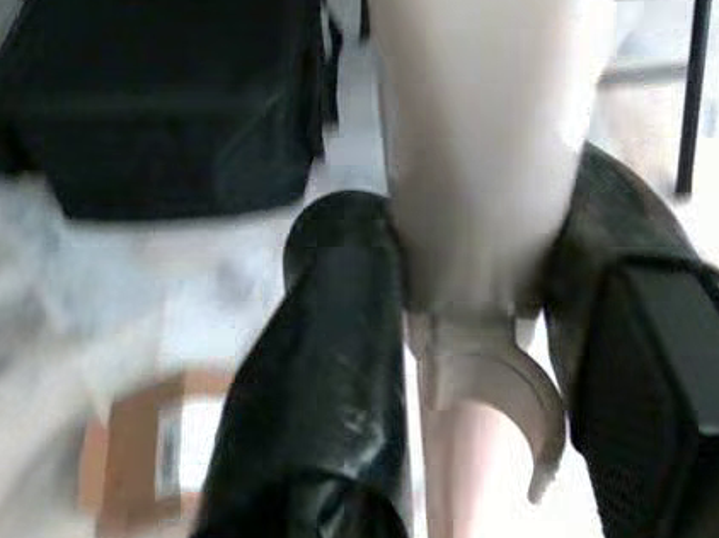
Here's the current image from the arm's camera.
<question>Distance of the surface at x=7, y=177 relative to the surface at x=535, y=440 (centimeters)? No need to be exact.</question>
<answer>107 centimetres</answer>
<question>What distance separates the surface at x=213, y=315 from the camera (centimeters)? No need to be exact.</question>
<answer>88 centimetres</answer>
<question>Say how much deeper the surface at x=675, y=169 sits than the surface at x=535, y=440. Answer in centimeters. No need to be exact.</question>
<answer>93 centimetres</answer>
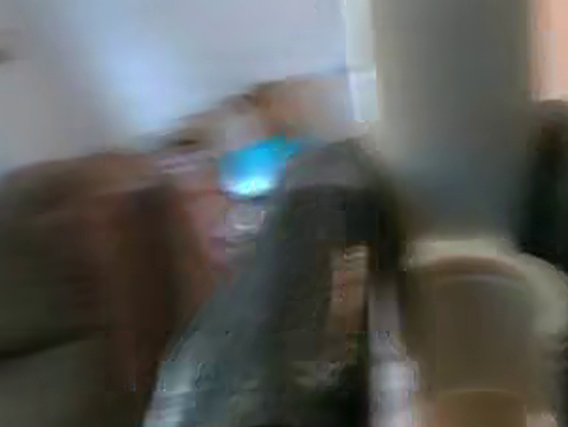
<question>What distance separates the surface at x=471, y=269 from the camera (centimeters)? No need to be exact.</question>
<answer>8 centimetres</answer>
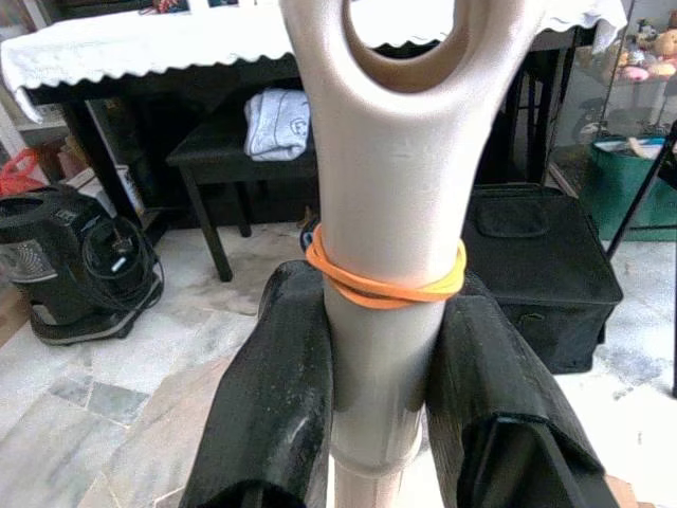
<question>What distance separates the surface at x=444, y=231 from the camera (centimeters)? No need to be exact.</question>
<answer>6 centimetres</answer>
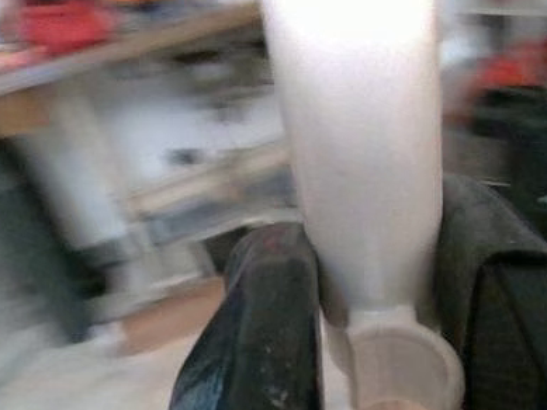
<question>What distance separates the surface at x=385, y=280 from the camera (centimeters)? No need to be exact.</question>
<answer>8 centimetres</answer>
